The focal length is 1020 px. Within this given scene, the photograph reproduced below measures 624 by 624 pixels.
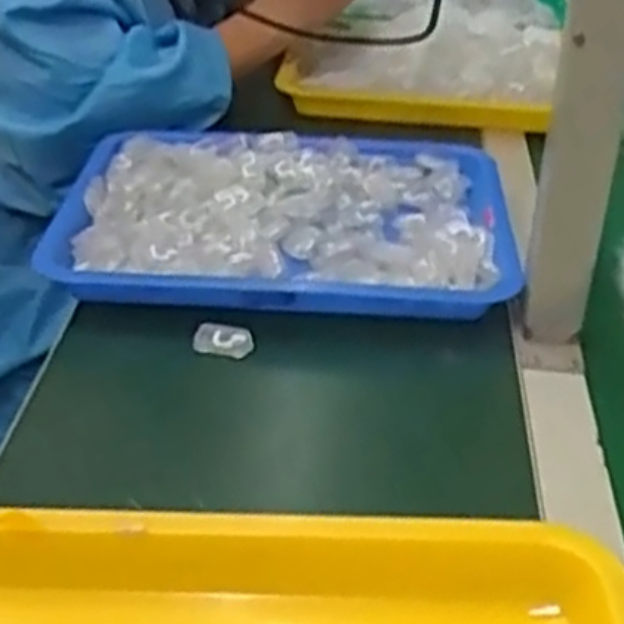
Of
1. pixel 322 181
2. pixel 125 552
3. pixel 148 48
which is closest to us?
pixel 125 552

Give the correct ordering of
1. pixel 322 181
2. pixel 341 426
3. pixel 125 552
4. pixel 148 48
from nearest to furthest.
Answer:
1. pixel 125 552
2. pixel 341 426
3. pixel 322 181
4. pixel 148 48

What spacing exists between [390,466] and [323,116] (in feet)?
1.41

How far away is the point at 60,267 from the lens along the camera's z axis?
685 millimetres

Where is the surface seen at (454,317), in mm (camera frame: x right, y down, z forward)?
(94, 4, 677)

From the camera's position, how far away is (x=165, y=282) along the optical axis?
26.92 inches

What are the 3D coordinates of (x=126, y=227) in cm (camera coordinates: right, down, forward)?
(-13.7, -6.2, 75.9)

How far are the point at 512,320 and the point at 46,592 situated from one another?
1.146 ft

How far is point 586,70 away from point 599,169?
65 mm

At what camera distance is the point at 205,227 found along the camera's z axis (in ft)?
2.48

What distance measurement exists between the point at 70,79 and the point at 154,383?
0.38 meters

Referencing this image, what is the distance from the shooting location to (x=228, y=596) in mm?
465

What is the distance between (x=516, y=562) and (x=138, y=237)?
402mm

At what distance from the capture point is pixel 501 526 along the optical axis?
46.4 cm

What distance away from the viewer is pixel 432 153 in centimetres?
86.1

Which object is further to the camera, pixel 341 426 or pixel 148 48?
pixel 148 48

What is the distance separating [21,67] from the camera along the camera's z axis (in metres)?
0.94

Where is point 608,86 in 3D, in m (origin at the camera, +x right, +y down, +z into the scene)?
(0.169, -0.128, 0.585)

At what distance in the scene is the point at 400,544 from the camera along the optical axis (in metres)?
0.46

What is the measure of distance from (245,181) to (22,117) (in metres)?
0.27

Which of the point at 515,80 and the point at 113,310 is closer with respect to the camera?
the point at 113,310

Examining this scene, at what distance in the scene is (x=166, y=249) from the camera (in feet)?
2.38

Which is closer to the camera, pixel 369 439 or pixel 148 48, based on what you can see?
pixel 369 439
